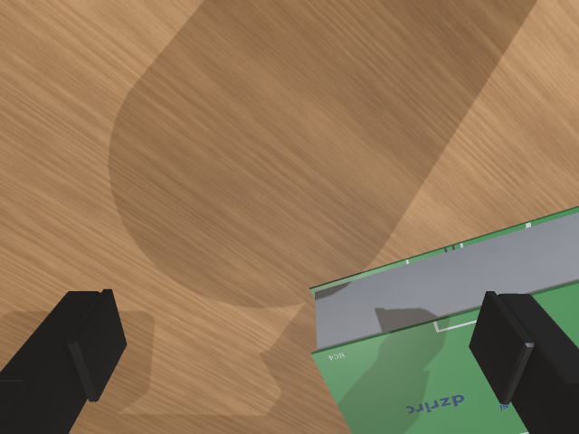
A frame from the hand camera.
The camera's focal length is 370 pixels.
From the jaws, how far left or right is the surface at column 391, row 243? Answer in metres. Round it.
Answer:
0.04 m to the right
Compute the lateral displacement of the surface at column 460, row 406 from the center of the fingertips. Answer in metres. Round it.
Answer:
0.06 m to the right
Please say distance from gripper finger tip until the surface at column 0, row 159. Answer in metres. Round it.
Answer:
Around 0.12 m
